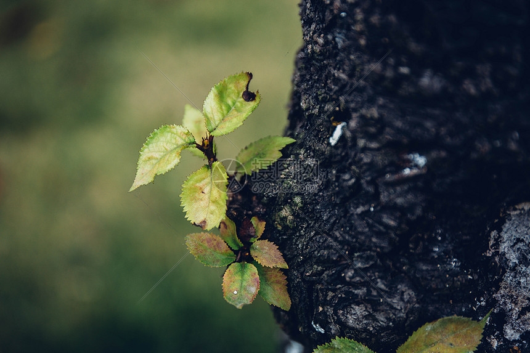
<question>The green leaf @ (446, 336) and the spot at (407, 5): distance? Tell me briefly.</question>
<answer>Somewhere around 154 mm.</answer>
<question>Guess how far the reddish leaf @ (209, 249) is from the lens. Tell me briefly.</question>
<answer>It's 204 mm away.</answer>
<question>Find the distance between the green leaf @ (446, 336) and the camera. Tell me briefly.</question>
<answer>The green leaf @ (446, 336) sits about 179 mm away.</answer>
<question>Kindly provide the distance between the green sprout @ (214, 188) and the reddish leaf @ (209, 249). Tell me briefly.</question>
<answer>approx 35 mm</answer>
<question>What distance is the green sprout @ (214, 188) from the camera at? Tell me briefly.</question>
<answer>It's roughly 194 mm from the lens.</answer>
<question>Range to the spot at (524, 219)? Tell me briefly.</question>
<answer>178 mm or so.</answer>
